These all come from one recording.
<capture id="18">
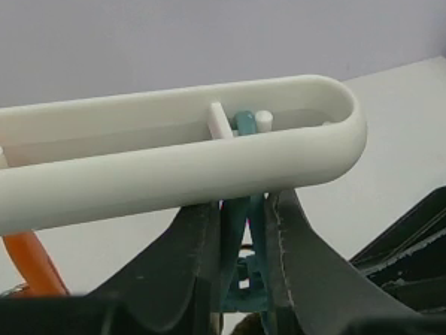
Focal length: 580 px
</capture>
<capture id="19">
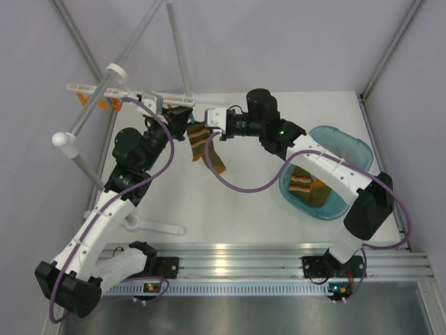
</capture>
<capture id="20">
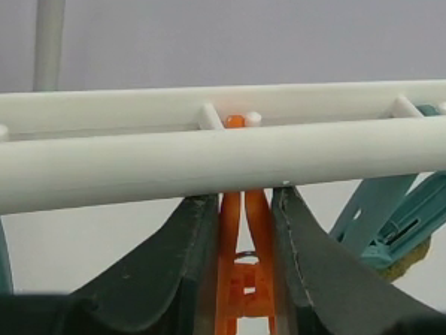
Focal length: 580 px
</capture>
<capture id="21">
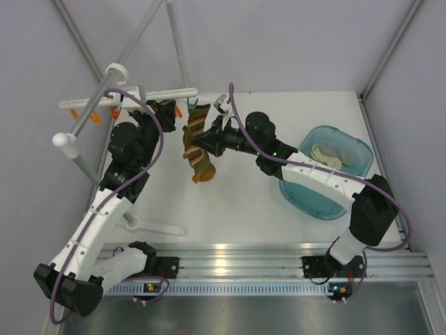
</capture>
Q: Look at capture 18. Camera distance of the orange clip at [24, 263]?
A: Looks like 140mm.
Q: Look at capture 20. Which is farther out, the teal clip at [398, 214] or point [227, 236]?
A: Looks like the teal clip at [398, 214].
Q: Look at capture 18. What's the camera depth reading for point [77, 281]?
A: It's roughly 582mm from the lens.
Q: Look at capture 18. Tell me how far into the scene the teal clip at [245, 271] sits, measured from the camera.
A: Roughly 133mm.
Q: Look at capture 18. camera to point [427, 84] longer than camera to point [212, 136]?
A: Yes.
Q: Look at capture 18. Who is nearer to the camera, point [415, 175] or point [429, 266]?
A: Point [429, 266] is closer.
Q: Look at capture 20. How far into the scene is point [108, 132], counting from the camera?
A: It's roughly 126mm from the lens.
